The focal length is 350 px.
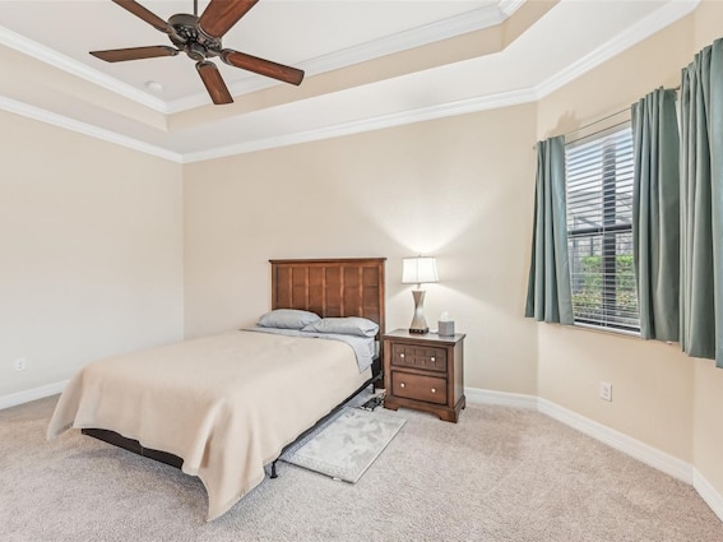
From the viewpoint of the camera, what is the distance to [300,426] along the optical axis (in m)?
2.23

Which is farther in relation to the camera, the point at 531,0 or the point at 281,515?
the point at 531,0

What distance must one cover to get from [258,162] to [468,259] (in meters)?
2.86

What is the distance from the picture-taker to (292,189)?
4.21 metres

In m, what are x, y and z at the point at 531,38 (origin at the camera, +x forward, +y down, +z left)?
(2.36, -1.60, -1.18)

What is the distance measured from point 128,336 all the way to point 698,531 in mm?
5246

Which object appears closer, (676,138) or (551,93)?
(676,138)

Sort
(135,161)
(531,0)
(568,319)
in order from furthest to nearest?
(135,161) → (568,319) → (531,0)

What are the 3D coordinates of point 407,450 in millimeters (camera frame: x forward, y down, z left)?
(2396, 1241, -321)

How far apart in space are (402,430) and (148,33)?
3.70 metres

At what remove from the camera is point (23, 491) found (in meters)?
2.09

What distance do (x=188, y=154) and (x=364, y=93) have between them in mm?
2956

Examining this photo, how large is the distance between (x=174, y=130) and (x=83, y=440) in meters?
3.15

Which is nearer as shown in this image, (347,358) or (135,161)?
(347,358)

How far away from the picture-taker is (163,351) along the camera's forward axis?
2.75 meters

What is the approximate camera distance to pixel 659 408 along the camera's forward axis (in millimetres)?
2118

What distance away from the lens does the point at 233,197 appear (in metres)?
4.62

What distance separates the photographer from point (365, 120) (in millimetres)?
3711

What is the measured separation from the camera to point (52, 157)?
12.2 ft

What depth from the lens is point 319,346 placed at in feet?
9.44

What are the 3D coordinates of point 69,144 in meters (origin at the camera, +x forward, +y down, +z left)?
(3.84, -1.33, 3.06)

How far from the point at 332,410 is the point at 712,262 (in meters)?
2.42

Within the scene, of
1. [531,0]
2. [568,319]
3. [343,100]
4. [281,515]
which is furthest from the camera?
[343,100]
